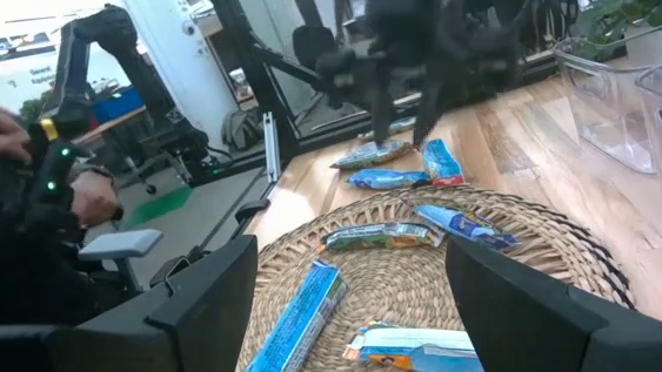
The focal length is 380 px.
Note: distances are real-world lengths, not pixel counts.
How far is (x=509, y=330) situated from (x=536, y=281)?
0.46 inches

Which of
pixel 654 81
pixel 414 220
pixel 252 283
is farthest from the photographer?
pixel 414 220

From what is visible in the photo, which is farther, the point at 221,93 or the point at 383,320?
the point at 221,93

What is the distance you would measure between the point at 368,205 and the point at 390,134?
27.3 cm

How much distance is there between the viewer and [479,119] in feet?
2.029

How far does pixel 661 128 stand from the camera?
28.1cm

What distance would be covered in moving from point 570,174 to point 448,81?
0.170 meters

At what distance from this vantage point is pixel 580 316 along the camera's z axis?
2.54 inches

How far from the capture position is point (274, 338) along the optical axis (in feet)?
0.964

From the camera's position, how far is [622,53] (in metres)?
0.515

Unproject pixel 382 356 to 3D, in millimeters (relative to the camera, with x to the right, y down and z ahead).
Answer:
(35, 118, 265)

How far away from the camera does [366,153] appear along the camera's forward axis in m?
0.649

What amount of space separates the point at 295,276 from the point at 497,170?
26.7cm

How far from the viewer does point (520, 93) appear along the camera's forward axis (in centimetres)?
65.6

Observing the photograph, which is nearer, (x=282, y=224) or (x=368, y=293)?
(x=368, y=293)

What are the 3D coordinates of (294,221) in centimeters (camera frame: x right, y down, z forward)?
(-5.2, 5.0, 54.2)

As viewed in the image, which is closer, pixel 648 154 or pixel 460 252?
pixel 460 252

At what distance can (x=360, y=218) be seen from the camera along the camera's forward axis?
46.8 centimetres

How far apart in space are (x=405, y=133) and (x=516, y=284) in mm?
643

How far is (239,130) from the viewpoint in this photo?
3806 millimetres

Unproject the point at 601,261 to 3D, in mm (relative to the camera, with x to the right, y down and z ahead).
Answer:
(198, 55, 286)

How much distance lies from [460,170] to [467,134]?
135mm

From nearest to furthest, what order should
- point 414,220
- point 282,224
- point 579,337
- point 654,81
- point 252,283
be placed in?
point 579,337
point 252,283
point 654,81
point 414,220
point 282,224
